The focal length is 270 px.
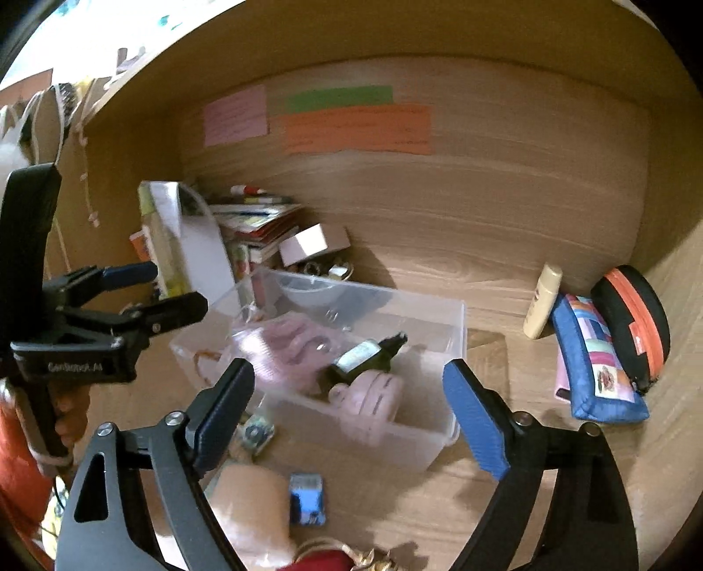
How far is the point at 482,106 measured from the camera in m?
0.23

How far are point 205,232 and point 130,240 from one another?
0.682ft

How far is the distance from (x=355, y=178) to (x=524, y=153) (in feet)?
0.74

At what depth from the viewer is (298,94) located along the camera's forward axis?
0.995 ft

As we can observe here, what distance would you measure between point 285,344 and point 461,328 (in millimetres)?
162

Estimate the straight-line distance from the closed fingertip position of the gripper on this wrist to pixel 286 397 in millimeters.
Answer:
77

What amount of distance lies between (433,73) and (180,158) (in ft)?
1.58

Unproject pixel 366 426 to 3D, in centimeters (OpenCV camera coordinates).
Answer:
(1.3, 8.7, 16.1)

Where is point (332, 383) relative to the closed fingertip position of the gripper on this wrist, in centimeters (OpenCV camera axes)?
(-1.4, 4.7, 10.8)

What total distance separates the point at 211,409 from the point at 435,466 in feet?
0.65

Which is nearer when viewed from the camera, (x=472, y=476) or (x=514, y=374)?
(x=472, y=476)

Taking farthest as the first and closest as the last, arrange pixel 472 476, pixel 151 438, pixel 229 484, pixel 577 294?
pixel 577 294
pixel 472 476
pixel 229 484
pixel 151 438

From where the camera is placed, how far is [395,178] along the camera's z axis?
32.5cm

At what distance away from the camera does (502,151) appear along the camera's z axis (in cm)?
25.2

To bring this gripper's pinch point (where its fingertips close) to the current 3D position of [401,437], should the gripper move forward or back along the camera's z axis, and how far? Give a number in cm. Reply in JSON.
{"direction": "forward", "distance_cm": 2.5}

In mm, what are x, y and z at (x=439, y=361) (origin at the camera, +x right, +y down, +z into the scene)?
(106, 79, 293)

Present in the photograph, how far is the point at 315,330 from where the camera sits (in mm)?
281

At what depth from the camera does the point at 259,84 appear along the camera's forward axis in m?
0.31

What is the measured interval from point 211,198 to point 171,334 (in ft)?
0.87

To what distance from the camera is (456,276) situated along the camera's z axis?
360 millimetres

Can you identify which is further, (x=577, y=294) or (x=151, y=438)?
(x=577, y=294)

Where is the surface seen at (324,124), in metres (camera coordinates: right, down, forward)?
(-0.031, -0.227, 0.318)

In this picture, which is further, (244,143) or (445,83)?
(244,143)

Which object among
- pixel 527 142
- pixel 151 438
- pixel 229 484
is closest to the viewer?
pixel 151 438

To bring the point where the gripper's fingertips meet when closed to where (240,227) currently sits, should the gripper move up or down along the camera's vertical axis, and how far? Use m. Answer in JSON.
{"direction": "up", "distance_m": 0.116}

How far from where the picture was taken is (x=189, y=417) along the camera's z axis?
0.07 m

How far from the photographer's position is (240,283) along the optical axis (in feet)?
1.01
